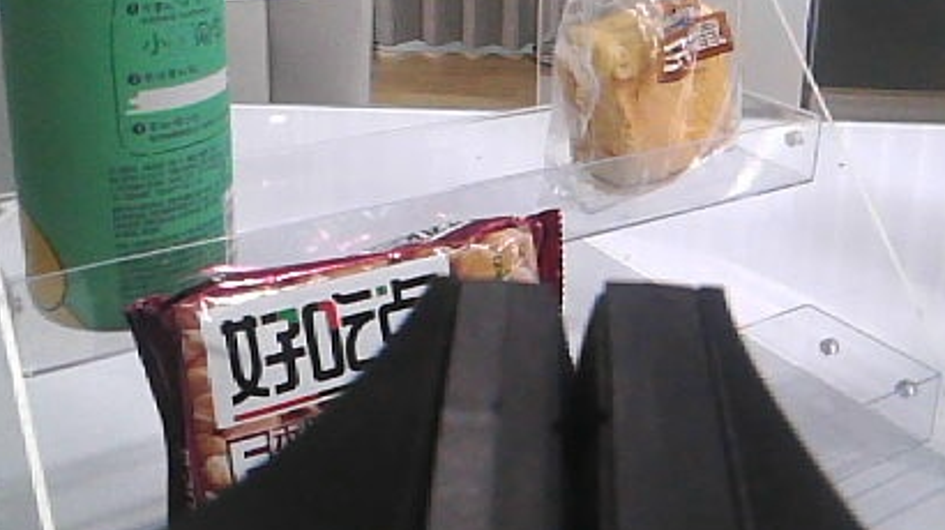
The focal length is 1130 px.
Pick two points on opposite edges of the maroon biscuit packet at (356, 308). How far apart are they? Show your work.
Physical span ≈ 14.3 cm
Edge pixels: (158, 408), (554, 210)
Span in the image = sqrt((554 - 158)^2 + (408 - 210)^2) = 443 px
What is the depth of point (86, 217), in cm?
34.6
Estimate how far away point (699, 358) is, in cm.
9.9
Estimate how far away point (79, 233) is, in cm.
34.8
